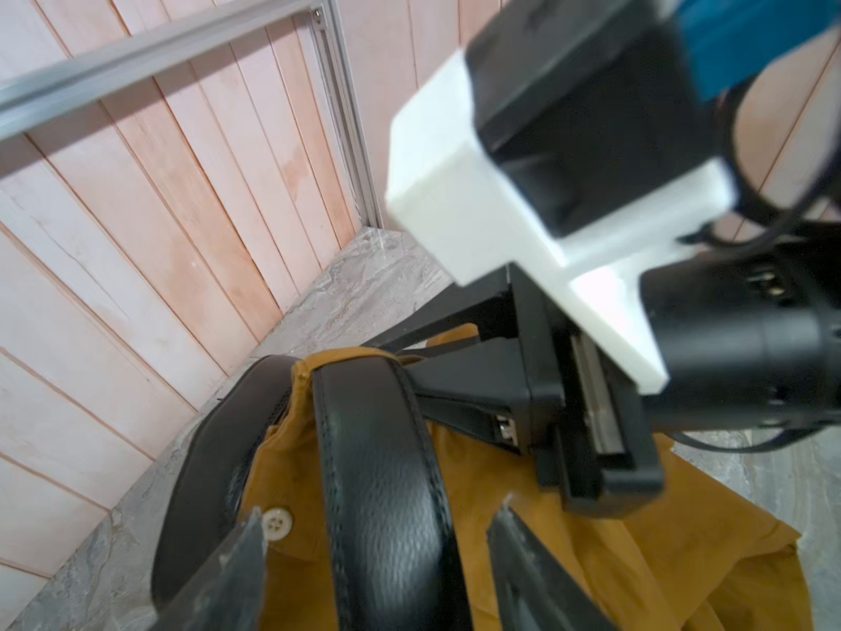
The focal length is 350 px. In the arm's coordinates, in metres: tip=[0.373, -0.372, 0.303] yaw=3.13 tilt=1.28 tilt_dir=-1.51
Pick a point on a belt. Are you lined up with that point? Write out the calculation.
Belt: at (375, 437)
Where the gripper would land, going straight down: (378, 522)
Gap right in the picture ~ 0.001 m
Gap up in the picture ~ 0.021 m
Picture right, in the arm's axes = (cos(yaw), sin(yaw)) = (cos(3.13), sin(3.13)) = (-1.000, 0.012)
Picture up, in the arm's axes = (-sin(yaw), cos(yaw)) = (-0.012, -1.000)
Move = gap right * picture right + gap up * picture up = 0.001 * (-1.000, 0.012) + 0.021 * (-0.012, -1.000) = (-0.001, -0.021) m
Target = tip + move = (0.373, -0.372) + (-0.001, -0.021) = (0.372, -0.393) m
Length of the move = sqrt((-0.001)**2 + (-0.021)**2) = 0.021 m
Lined up (within 0.02 m)? 0.021 >= 0.02, so no
